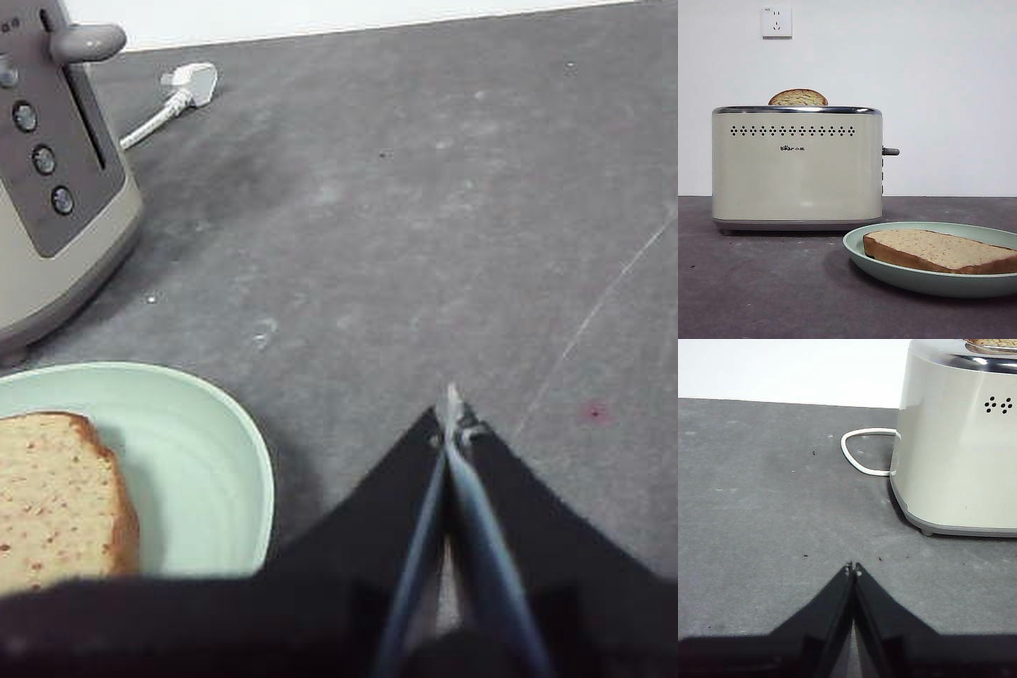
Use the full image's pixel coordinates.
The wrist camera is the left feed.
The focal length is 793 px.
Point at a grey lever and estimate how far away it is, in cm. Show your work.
Location: (88, 37)
Opposite edges: (50, 44), (124, 44)
Span in pixels = 124 − 50 = 74 px
Real span ≈ 3.3 cm
Distance = focal length × real span ÷ span in pixels = 793 × 3.3 ÷ 74 = 35.4 cm
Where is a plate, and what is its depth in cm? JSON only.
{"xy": [199, 463], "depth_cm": 29.6}
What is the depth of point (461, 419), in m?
0.122
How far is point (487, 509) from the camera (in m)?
0.094
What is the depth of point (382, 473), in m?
0.103
